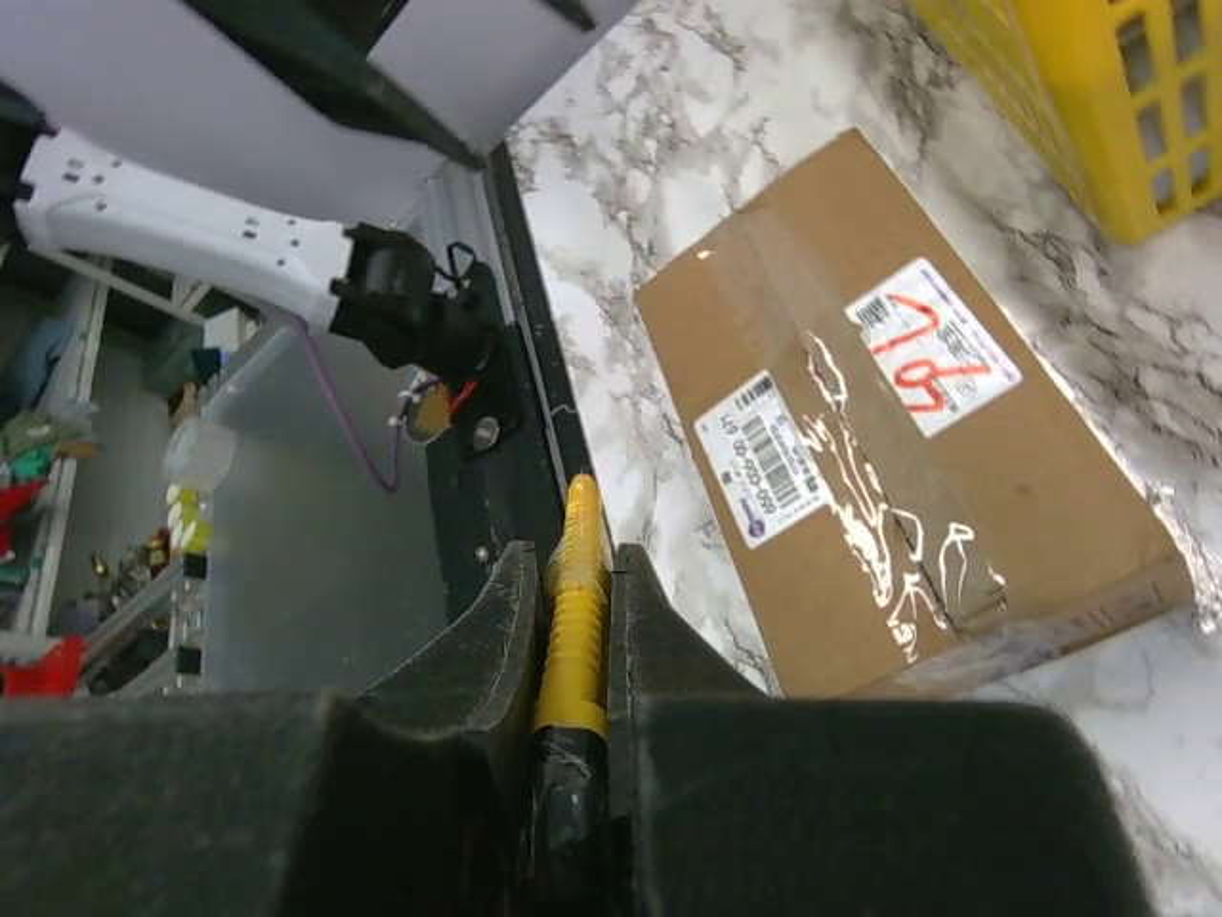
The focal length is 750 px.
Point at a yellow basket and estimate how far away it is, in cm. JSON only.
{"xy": [1110, 85], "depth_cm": 25.9}
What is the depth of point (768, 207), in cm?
38.6
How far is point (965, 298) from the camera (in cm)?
30.8
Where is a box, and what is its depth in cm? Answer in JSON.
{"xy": [936, 533], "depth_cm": 28.4}
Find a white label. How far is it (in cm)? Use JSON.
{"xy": [940, 358], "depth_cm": 30.5}
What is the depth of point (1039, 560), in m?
0.259
